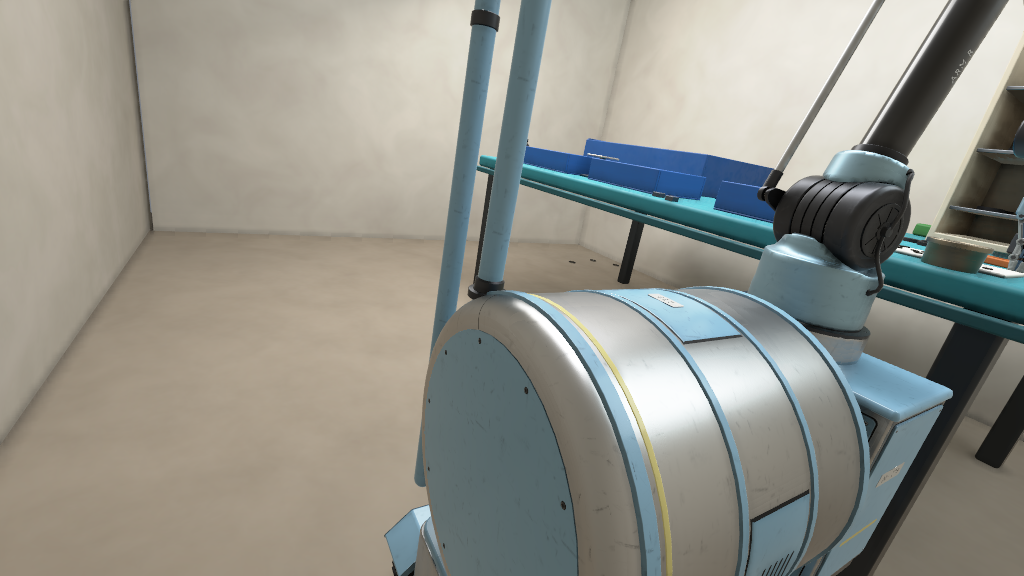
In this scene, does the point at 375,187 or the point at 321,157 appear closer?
the point at 321,157

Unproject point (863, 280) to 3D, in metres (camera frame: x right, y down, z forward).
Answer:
(0.524, -0.011, 0.647)

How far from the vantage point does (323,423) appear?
1.26 metres

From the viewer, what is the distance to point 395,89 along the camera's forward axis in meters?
3.02

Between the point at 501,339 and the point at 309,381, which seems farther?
the point at 309,381

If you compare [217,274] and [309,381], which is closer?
[309,381]

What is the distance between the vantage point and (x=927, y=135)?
2.10 m

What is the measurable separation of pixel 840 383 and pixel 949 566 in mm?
1111

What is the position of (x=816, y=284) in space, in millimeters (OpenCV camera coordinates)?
(466, -5, 663)

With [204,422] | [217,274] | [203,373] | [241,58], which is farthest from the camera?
[241,58]

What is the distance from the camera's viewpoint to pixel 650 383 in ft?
1.32

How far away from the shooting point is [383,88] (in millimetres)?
2979

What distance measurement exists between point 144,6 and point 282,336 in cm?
205.2

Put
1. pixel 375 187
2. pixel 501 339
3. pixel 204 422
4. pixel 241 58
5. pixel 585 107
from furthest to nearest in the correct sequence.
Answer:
1. pixel 585 107
2. pixel 375 187
3. pixel 241 58
4. pixel 204 422
5. pixel 501 339

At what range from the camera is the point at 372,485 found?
107.5 centimetres

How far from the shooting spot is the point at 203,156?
2623 mm

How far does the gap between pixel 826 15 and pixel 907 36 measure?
0.46 metres

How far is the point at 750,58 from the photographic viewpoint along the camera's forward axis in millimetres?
2827

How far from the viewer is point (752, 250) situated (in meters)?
1.09

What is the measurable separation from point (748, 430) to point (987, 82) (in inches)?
103.42

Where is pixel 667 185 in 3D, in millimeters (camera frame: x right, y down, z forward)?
(546, -360, 1521)

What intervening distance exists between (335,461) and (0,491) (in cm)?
64.7

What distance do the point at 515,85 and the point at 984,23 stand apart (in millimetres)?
697
